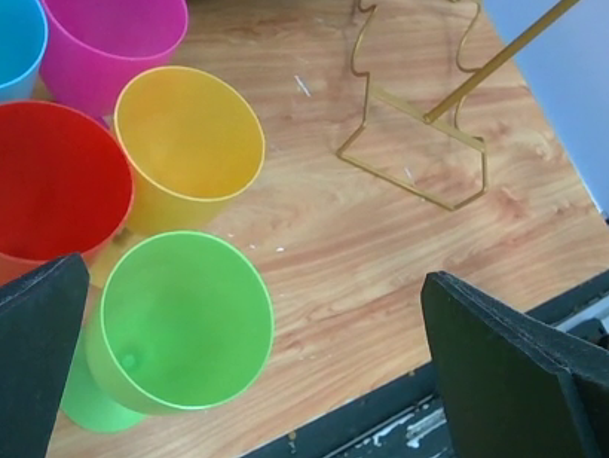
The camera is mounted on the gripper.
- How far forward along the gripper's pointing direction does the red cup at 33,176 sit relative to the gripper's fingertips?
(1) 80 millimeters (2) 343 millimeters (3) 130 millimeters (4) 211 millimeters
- 3
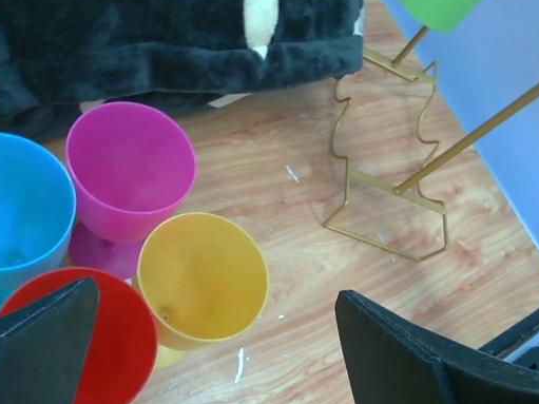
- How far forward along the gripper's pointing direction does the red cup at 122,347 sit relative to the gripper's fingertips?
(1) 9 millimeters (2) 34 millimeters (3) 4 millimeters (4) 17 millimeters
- 2
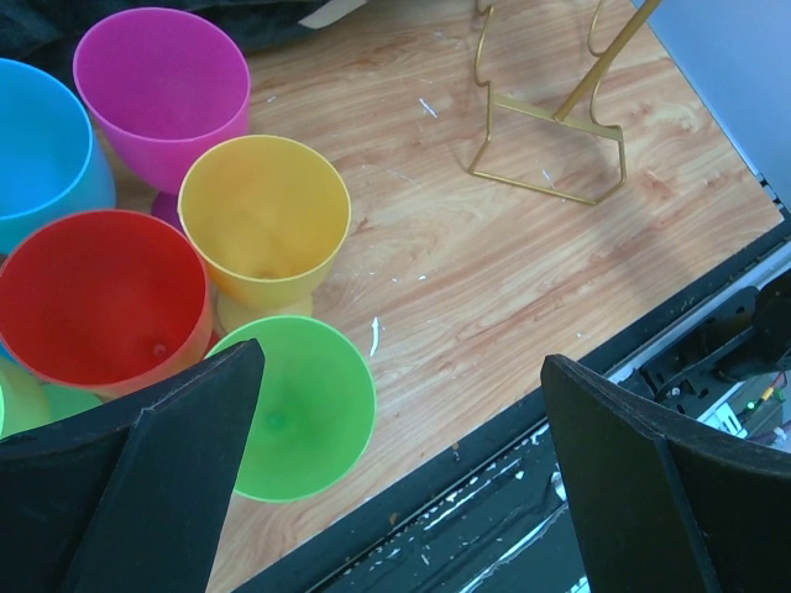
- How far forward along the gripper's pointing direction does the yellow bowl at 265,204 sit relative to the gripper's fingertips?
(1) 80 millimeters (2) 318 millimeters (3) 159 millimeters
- 3
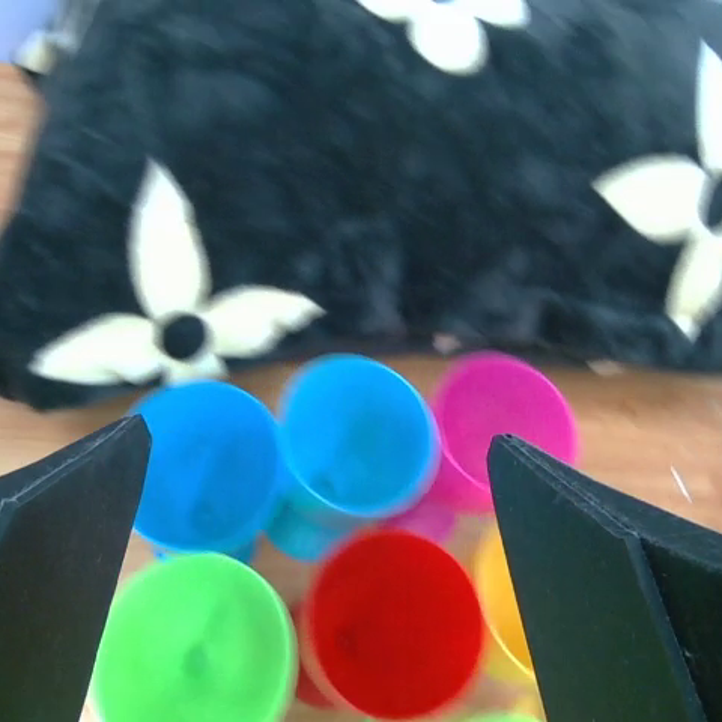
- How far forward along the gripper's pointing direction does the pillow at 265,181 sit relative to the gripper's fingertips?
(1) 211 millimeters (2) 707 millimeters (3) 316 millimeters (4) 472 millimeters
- 1
